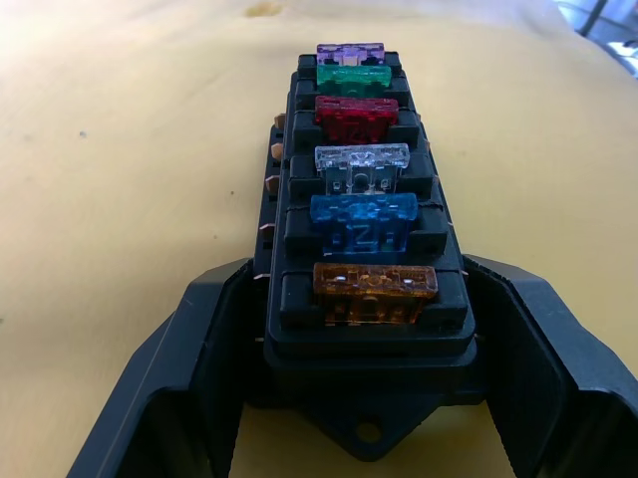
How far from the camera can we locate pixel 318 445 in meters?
0.078

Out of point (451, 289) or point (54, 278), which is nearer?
point (451, 289)

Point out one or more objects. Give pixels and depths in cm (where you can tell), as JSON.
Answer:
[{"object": "small fuses", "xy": [361, 164], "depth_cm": 8.8}, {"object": "fuse box", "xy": [363, 260]}]

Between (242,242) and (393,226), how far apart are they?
5.2 centimetres

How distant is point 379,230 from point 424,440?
1.74 inches

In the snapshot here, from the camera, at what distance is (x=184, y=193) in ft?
0.412

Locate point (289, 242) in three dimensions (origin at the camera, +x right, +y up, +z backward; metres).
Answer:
(-0.006, -0.001, -0.076)

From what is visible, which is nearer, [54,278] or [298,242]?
[298,242]

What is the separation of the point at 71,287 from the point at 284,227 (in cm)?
6.4

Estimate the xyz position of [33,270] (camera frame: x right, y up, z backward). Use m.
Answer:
(-0.080, -0.009, -0.107)

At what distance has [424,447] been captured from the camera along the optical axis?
3.13 inches

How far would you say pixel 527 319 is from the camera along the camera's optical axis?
6.6cm

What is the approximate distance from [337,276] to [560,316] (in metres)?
0.038

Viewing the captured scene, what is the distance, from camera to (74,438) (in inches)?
3.10

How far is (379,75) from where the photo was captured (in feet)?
0.385

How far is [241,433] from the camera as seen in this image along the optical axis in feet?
0.265

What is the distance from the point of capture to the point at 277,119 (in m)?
0.133
